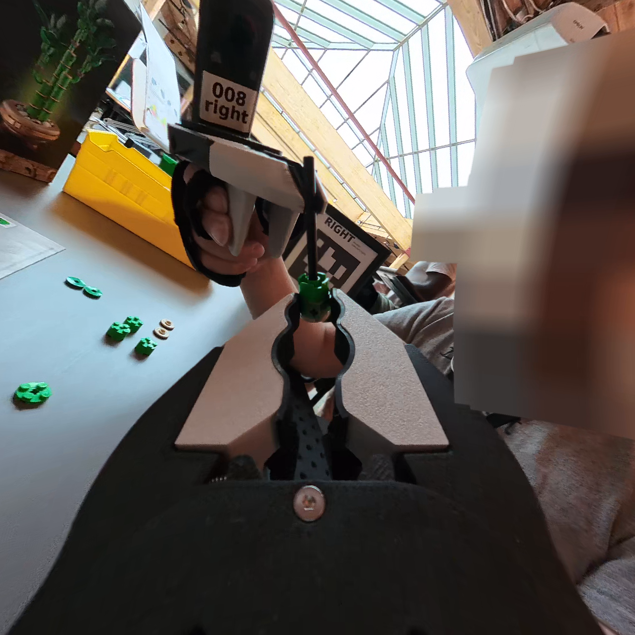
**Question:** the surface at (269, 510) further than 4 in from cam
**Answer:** No

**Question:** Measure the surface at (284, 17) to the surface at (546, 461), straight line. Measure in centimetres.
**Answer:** Roughly 748.0 cm.

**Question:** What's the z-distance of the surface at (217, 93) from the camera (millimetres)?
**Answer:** 195 mm, roughly.

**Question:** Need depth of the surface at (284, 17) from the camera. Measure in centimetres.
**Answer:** About 497.9 cm.

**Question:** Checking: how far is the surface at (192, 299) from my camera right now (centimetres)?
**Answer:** 43.9 cm from the camera.

